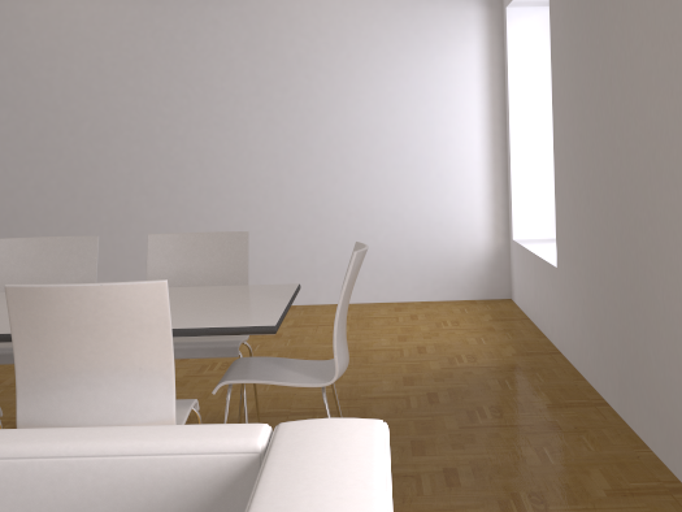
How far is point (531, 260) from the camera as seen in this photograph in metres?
8.42

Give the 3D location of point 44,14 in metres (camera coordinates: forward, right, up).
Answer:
(9.73, -2.51, 2.04)

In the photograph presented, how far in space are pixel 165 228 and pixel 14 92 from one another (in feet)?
5.62

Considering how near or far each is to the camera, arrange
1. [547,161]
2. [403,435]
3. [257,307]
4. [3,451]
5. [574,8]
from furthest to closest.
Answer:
1. [547,161]
2. [574,8]
3. [403,435]
4. [257,307]
5. [3,451]

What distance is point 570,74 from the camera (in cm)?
642

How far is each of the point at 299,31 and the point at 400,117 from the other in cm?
113

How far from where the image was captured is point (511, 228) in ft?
31.6

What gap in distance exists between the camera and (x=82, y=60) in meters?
9.75

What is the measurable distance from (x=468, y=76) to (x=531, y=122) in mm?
692

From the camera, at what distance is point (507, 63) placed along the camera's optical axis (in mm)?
9460

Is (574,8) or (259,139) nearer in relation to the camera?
(574,8)

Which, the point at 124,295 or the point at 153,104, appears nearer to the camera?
the point at 124,295

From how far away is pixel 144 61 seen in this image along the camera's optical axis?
32.0 ft

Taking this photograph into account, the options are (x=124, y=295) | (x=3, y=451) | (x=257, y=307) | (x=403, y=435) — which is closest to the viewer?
(x=3, y=451)

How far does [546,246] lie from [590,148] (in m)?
2.94

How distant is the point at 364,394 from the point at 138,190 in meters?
4.28

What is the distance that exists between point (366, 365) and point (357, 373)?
0.79ft

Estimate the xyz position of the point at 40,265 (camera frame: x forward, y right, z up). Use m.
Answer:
(5.47, -1.40, -0.04)

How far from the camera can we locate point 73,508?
5.80ft

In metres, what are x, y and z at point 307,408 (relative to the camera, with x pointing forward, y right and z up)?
(5.91, -0.17, -0.76)

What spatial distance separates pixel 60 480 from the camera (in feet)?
5.82

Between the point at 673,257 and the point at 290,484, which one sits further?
the point at 673,257

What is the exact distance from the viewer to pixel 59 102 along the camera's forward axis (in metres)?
9.79
